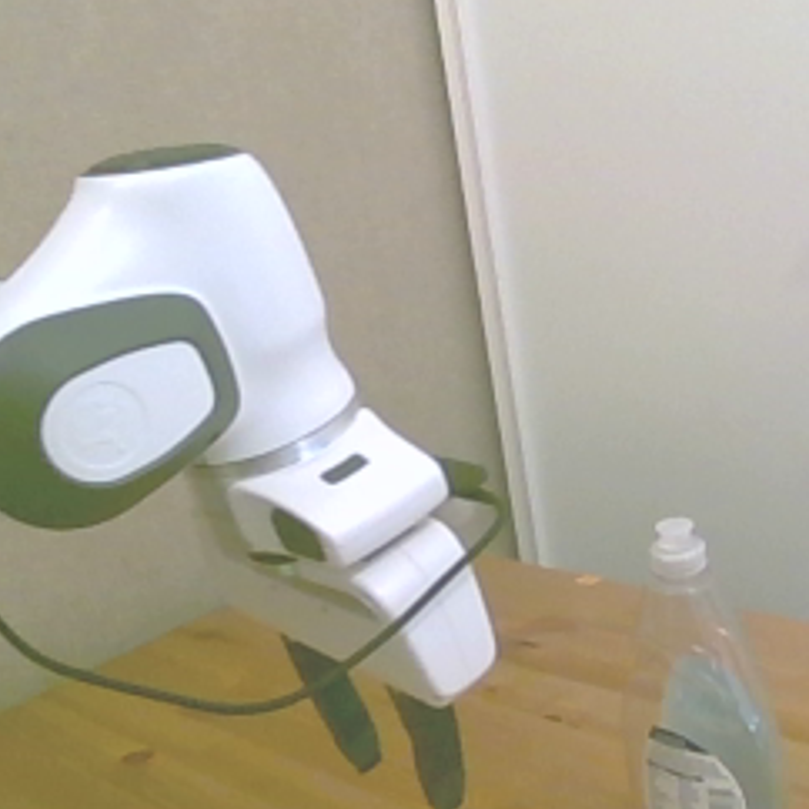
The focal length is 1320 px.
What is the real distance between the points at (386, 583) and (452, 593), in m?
0.03
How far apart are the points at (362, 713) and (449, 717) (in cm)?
9.5
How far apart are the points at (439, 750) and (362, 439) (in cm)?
16.3
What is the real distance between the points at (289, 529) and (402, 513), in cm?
5.1
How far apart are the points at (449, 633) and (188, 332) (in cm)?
17.1
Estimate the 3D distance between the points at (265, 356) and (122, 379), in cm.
7.2
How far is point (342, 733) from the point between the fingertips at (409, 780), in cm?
4.5
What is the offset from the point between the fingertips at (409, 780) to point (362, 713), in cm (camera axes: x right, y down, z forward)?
-2.8, -3.1, 1.9
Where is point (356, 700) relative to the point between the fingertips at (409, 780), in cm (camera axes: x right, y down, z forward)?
-3.1, -3.9, 1.5
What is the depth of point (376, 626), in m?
0.59
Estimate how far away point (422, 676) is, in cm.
57.7
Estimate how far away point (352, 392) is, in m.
0.61
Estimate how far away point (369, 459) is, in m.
0.58
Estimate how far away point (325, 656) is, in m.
0.70
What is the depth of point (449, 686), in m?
0.58
